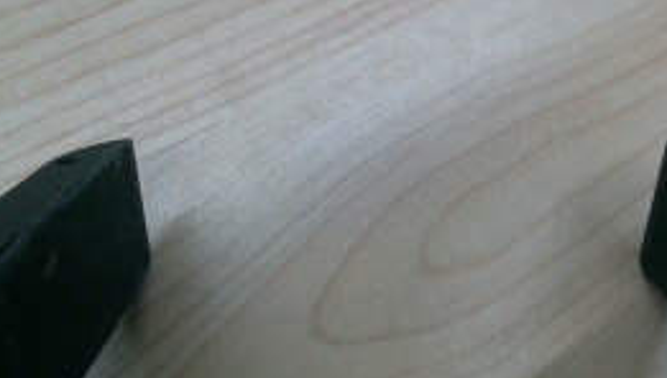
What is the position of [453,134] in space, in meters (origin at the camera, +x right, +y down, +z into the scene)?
(0.023, -0.011, 0.105)

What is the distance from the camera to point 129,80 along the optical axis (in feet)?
0.366

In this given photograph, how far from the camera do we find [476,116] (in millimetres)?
106

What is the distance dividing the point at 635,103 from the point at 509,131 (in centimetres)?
2.6

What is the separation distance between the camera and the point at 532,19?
0.376 ft

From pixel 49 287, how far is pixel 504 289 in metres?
0.068

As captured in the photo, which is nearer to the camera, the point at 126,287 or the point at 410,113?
the point at 126,287

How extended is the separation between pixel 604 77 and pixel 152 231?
92 millimetres

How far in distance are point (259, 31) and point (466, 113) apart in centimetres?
4.6

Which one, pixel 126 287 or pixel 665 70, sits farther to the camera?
pixel 665 70

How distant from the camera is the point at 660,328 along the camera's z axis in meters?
0.090

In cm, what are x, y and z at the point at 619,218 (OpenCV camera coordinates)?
(5.2, 0.5, 9.7)

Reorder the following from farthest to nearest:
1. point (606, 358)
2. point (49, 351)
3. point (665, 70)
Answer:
point (665, 70), point (606, 358), point (49, 351)

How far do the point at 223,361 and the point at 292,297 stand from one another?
0.015 m

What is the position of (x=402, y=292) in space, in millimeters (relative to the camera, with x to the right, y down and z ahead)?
(12, 18, 94)

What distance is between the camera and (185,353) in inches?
3.59

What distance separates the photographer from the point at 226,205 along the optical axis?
101mm

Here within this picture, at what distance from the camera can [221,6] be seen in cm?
11.8

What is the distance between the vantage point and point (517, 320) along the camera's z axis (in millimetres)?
91

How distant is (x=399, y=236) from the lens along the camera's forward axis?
9.8 centimetres

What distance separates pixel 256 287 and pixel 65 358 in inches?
1.31

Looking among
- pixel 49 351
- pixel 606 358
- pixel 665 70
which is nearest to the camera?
pixel 49 351
